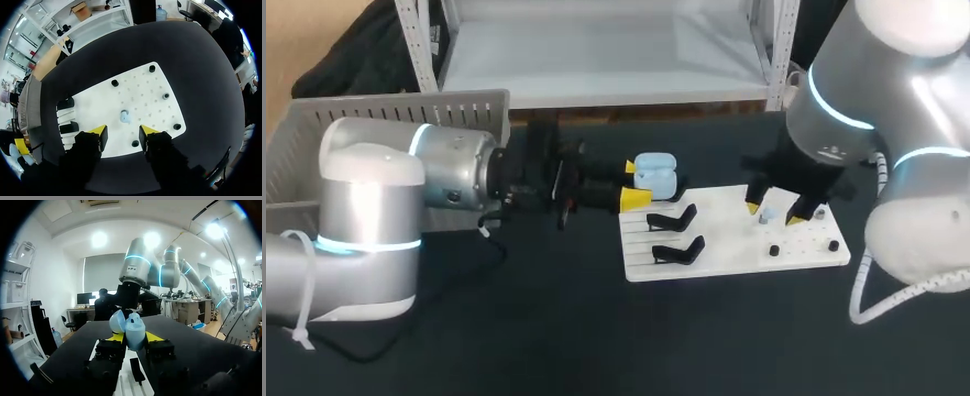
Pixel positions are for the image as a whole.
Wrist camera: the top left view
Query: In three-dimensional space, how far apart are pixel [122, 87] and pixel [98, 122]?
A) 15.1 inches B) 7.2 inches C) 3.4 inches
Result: C
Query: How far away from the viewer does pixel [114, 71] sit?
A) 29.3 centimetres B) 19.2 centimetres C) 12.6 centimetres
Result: B
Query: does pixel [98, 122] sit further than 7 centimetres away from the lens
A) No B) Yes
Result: B
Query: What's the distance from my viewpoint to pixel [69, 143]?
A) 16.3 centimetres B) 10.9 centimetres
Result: A
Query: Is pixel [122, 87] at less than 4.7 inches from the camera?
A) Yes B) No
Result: B
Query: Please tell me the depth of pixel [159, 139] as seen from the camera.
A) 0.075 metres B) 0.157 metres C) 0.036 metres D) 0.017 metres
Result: A
